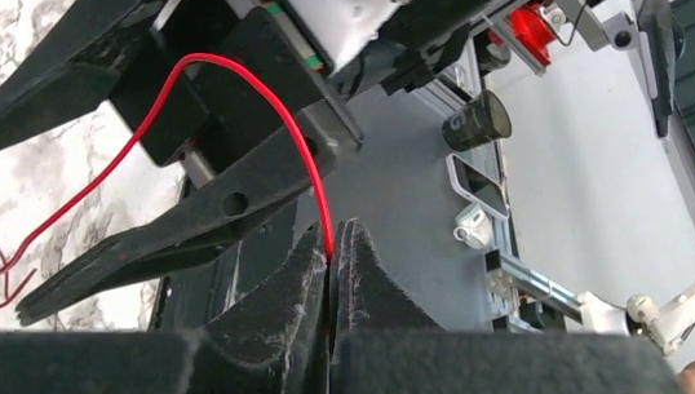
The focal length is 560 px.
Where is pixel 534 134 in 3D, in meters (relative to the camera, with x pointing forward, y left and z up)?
(2.914, -0.990, 0.330)

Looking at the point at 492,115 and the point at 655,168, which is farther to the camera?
the point at 655,168

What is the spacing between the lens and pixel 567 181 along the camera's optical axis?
8.695 ft

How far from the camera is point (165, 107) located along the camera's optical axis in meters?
0.227

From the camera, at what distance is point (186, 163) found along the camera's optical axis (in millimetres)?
245

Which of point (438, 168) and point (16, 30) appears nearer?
point (16, 30)

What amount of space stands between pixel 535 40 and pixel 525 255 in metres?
1.478

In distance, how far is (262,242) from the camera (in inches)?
22.71

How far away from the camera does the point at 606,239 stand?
240.4 cm

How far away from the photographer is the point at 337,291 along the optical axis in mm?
97

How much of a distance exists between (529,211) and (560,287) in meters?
1.839

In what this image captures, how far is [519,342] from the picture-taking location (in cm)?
3.4

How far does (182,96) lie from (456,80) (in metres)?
0.934

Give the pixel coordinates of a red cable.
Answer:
[305,151]

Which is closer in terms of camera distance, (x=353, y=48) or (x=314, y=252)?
(x=314, y=252)

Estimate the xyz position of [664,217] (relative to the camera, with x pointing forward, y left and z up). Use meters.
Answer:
(2.246, -1.300, -0.084)

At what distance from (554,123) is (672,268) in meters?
0.966

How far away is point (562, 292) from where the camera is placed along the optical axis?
996mm
